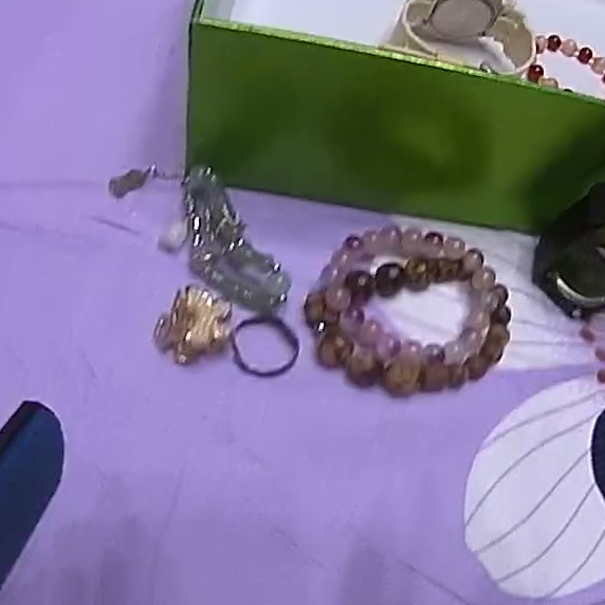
[request] What 3D move in camera directions (left/right, up/down, forward/back) takes the green box at (304, 114) to the position of the cream watch at (451, 10)? Measure in inches.
[reply] 2.6 inches right, 2.6 inches up, 3.4 inches forward
[request] From the camera's view, to reach the cream watch, which way must the gold brooch travel horizontally?
[reply] Right
[request] To put the cream watch at the gold brooch, which way in the frame must it move? Answer with up or down.
[reply] Down
[request] camera-relative depth of the gold brooch versus the cream watch: farther or closer?
[reply] Closer
[request] Is the gold brooch wider than 1.9 inches in width?
[reply] No
